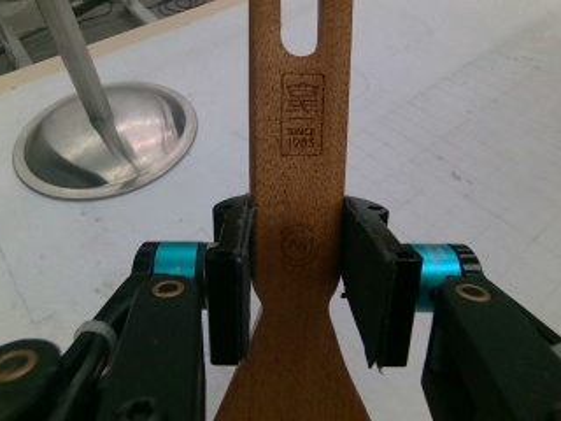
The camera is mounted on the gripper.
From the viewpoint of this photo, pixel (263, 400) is 0.098 meters away.
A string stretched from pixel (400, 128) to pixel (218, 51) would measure 0.208 meters.
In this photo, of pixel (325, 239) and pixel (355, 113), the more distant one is pixel (355, 113).
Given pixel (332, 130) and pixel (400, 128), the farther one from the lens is pixel (400, 128).
